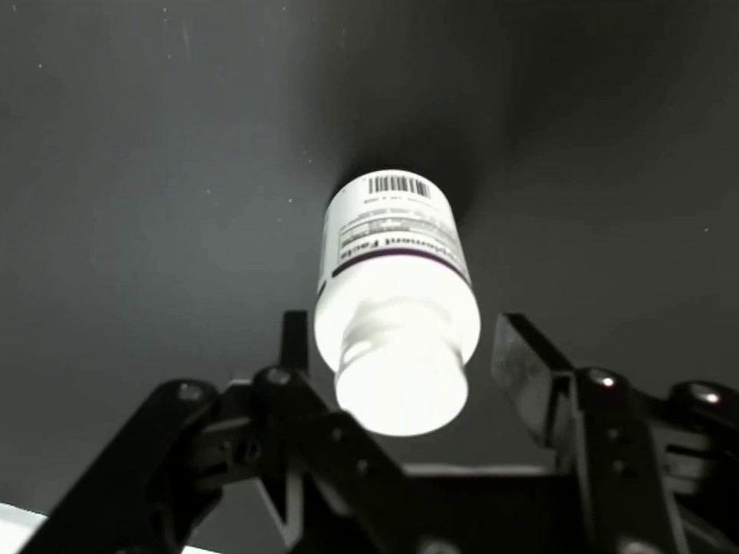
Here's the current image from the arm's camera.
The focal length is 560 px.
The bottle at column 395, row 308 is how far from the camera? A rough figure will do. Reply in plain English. In this image, the depth of the bottle at column 395, row 308 is roughly 0.16 metres.
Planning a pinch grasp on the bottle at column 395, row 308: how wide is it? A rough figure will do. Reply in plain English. A gripper closing on the bottle at column 395, row 308 needs an opening of about 0.05 metres.
